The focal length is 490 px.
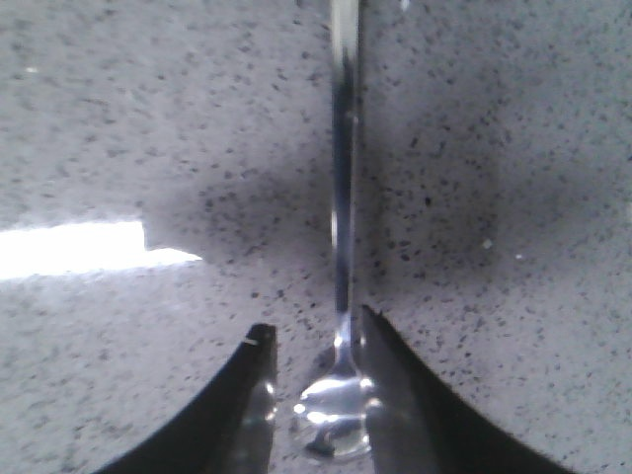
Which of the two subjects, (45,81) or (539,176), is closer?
(45,81)

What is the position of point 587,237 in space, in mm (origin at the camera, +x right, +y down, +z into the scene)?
(98, 4, 174)

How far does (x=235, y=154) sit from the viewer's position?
6.17 inches

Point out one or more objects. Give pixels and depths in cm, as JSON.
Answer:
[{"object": "spoon", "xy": [343, 197], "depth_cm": 16.3}]

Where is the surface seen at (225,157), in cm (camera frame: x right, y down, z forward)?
(-2.8, -2.2, 15.7)

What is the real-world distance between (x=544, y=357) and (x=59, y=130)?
0.186 metres

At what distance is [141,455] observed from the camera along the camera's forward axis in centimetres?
6.6

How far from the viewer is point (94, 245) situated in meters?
0.159

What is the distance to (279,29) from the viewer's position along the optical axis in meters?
0.150

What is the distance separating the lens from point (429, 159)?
0.163 meters

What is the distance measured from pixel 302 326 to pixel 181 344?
4.2cm

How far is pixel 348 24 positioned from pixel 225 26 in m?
0.037

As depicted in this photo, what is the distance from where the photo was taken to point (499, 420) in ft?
0.619

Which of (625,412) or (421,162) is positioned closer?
(421,162)

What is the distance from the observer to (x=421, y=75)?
0.514 ft

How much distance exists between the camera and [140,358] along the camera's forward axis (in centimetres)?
16.9

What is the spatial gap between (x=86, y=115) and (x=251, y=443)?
11.6 centimetres

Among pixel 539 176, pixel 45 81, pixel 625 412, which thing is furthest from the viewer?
pixel 625 412
